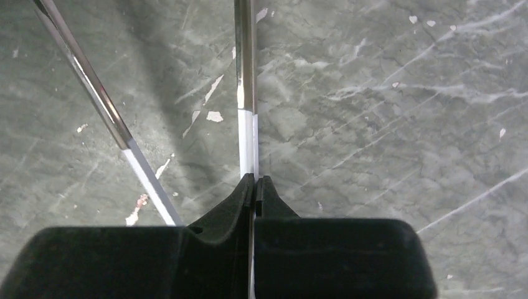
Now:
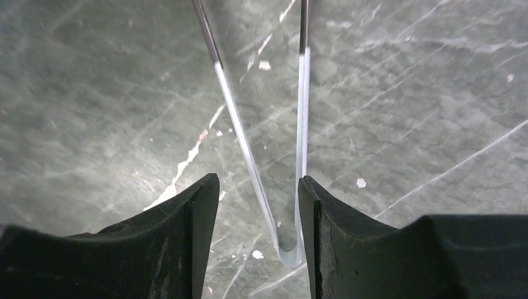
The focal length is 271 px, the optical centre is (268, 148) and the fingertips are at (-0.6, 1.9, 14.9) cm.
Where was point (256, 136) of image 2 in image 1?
[208, 200]
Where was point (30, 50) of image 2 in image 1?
out of view
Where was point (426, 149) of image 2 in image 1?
[401, 209]
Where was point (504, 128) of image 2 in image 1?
[484, 186]
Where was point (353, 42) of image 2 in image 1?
[328, 87]
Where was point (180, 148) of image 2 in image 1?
[115, 215]
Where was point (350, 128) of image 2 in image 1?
[319, 190]
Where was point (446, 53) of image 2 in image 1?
[438, 103]
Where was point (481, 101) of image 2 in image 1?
[467, 158]
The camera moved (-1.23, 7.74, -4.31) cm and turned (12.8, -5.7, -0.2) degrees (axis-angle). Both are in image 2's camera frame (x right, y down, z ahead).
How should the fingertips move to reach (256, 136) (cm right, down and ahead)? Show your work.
In image 1: (208, 200)
Lens distortion: small
With the camera's turn undone = (208, 200) rotated by (-12.8, 5.7, 0.2) degrees = (232, 265)
Parallax in y = 265 - 136 = 129 px
Pixels from centre = 265 - 148 = 117 px
Depth = (focal length × move down - pixels from centre × move ahead) / parallax = (271 × 7.74 - 117 × (-4.31)) / 129 = (2097.54 - (-504.27)) / 129 = 2601.81 / 129 = 20.2 cm
Right of the camera = (x - centre x) × depth / focal length = (256 - 268) × 20.2 / 271 = -0.9 cm
Down from the camera = (y - centre y) × depth / focal length = (136 - 148) × 20.2 / 271 = -0.9 cm
Offset = (right, down, depth) - fingertips = (-0.9, -0.9, 20.2) - (-0.6, 1.9, 14.9) = (-0.3, -2.8, 5.3) cm
Is that point where the fingertips would close? no
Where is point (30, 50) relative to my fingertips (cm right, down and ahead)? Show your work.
In image 1: out of view, so can't triangulate
Depth by eye ≈ 20.4 cm
Right of the camera ≈ -18.2 cm
Down from the camera ≈ -7.5 cm
Offset = (right, down, depth) - fingertips = (-18.2, -7.5, 20.4) - (-0.6, 1.9, 14.9) = (-17.6, -9.4, 5.5) cm
Is that point where the fingertips would close? no
